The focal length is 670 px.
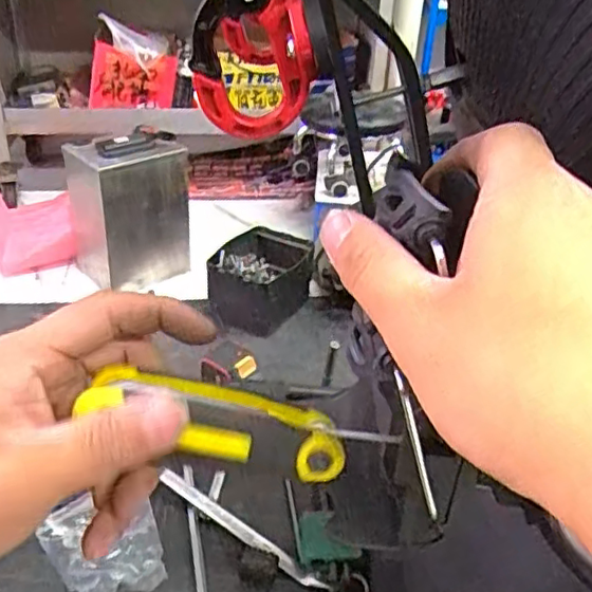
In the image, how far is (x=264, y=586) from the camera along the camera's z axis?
22.02 inches

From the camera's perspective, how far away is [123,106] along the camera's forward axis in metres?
1.771

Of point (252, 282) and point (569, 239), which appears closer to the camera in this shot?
point (569, 239)

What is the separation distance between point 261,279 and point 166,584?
0.911m

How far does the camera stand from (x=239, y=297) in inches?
56.05

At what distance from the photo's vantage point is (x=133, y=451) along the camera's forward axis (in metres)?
0.252

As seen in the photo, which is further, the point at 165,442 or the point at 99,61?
the point at 99,61

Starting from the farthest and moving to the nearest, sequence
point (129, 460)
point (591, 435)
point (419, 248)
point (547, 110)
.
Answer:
point (547, 110) → point (129, 460) → point (419, 248) → point (591, 435)

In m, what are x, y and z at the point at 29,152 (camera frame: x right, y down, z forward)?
(-0.831, -0.446, 2.033)

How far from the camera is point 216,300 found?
1.431m

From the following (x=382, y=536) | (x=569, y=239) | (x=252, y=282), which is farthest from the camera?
(x=252, y=282)

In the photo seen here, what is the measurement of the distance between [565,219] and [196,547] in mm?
488

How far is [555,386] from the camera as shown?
169mm

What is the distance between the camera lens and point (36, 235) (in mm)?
1611

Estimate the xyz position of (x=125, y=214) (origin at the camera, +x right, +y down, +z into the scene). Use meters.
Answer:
(-0.395, -0.190, 1.527)

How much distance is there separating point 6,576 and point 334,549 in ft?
0.873

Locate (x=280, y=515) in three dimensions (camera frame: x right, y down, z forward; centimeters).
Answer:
(-1.5, 20.6, 63.5)

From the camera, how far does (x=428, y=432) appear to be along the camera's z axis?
0.259m

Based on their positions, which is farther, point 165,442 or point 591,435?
point 165,442

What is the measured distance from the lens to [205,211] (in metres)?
1.832

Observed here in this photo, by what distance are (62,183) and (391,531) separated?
1.700 meters

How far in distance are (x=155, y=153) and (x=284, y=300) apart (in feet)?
1.388

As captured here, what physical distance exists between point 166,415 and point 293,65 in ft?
0.468
